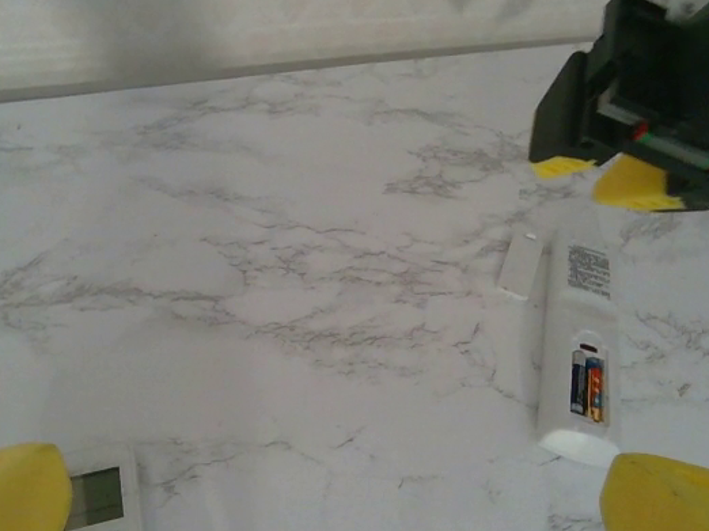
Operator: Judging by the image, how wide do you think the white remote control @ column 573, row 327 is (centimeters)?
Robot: 5.2 cm
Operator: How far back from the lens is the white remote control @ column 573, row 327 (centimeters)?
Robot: 35.9 cm
